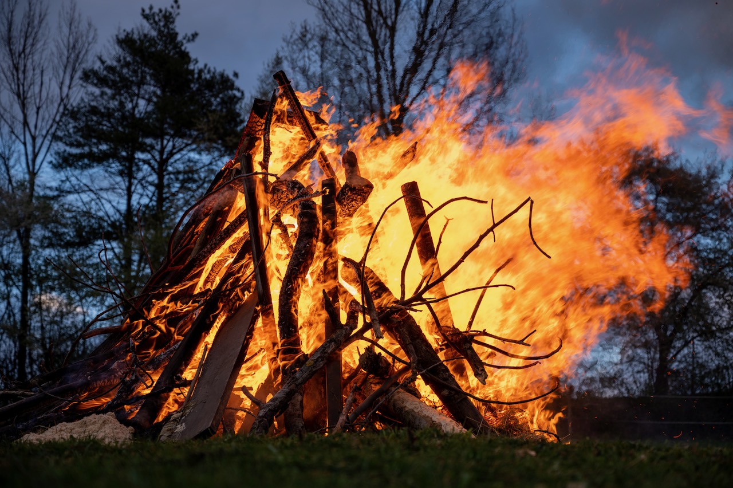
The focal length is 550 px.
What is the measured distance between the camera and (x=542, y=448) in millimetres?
2604

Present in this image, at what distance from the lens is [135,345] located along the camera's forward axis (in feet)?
15.5

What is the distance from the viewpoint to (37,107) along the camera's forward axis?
18.0 meters

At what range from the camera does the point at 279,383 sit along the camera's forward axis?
13.3ft

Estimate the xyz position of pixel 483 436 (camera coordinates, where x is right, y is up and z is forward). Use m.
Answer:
(0.68, -1.11, 3.16)

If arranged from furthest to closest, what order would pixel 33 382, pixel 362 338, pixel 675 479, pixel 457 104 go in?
pixel 457 104 → pixel 33 382 → pixel 362 338 → pixel 675 479

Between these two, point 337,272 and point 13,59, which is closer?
point 337,272

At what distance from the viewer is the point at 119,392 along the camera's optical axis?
430cm

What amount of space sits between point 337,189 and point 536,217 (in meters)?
2.18

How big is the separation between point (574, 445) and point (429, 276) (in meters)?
1.60

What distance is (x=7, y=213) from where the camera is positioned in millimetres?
16672

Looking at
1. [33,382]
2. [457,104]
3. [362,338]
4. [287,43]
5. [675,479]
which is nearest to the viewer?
[675,479]

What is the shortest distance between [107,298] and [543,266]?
15.1m

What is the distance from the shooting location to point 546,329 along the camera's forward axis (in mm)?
5156

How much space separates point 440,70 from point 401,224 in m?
3.49

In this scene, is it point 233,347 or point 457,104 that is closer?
point 233,347

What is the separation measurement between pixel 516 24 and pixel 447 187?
3.11 m

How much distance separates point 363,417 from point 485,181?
9.37 feet

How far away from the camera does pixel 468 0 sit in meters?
7.88

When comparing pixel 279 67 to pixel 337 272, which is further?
pixel 279 67

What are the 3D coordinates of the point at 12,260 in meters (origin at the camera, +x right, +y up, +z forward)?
(-10.86, -0.50, 16.80)

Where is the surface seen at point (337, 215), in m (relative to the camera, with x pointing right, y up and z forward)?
(-0.25, 0.24, 4.73)

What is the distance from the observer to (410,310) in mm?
4043
